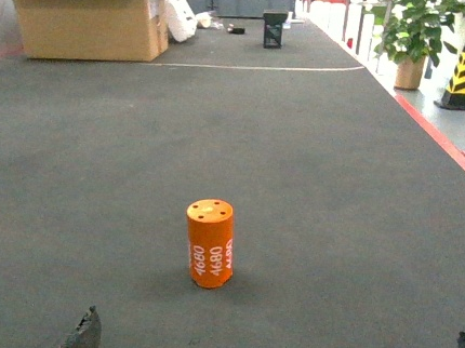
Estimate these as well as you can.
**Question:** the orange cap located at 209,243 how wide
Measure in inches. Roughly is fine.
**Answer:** Around 2 in, I'd say.

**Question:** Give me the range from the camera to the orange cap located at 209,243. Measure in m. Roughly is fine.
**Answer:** 0.42 m, roughly.

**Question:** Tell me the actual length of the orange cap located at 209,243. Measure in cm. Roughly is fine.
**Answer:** That's around 9 cm.

